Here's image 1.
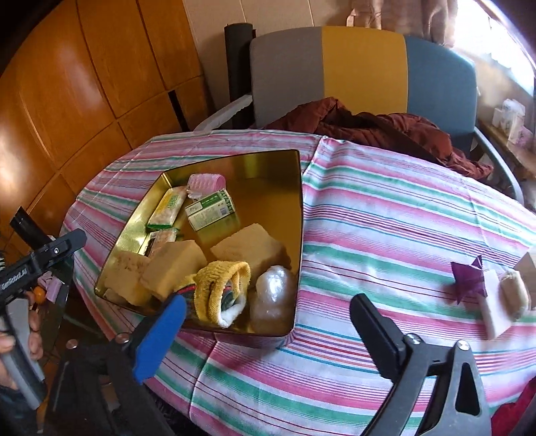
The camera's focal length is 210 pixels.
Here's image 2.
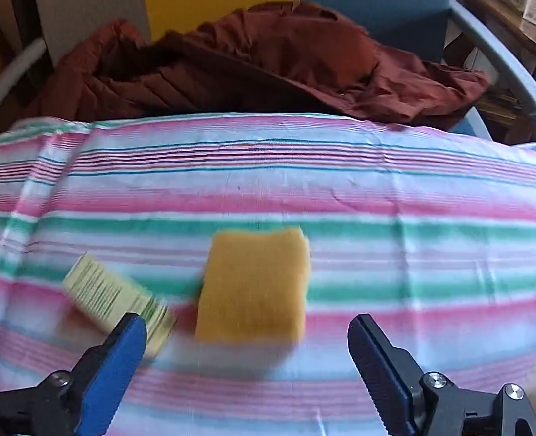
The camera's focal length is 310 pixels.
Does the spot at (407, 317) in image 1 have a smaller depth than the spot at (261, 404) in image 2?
No
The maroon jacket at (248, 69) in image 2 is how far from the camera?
30 centimetres
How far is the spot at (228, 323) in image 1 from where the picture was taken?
17 centimetres
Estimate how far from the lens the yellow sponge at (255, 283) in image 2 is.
15 centimetres
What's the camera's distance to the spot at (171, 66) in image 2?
34 centimetres
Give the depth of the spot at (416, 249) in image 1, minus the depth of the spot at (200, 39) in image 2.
-10 centimetres
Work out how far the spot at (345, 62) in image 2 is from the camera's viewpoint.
32 centimetres
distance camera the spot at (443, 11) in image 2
52 centimetres
